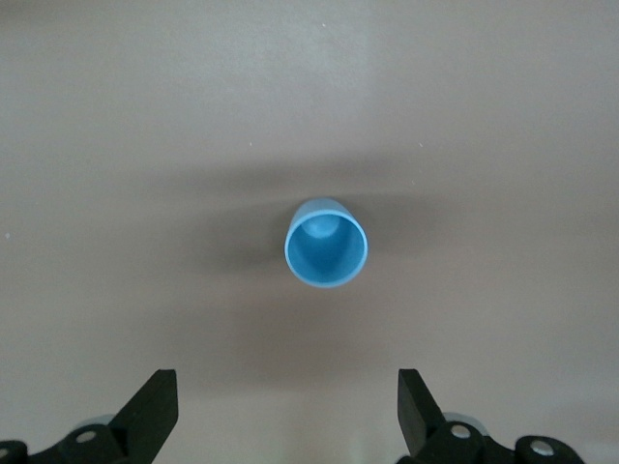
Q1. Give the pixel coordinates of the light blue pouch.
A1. I'd need a view that shows the light blue pouch, and this one doesn't.

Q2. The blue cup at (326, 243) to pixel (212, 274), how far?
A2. It's about 5.8 inches.

